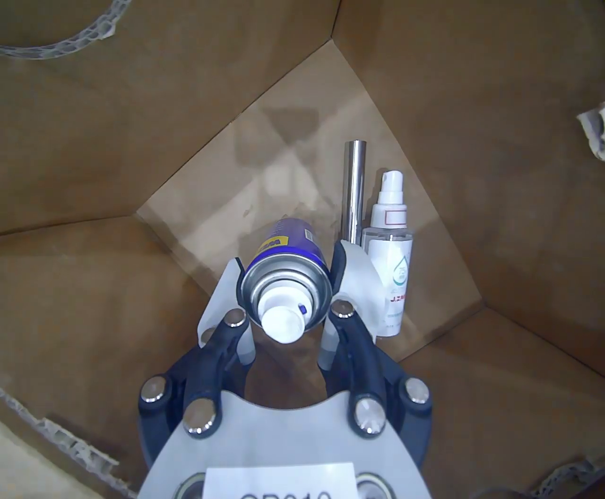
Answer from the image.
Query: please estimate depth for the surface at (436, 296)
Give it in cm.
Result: 28.1 cm from the camera.
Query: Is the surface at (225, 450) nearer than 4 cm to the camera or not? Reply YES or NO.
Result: NO
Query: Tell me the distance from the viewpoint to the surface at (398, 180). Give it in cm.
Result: Roughly 22.3 cm.
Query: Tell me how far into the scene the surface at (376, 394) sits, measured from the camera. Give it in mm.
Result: 67 mm from the camera.
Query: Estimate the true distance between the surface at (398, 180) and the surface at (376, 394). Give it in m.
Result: Estimated: 0.209 m.
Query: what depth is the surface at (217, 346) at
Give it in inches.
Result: Approximately 3.2 in.
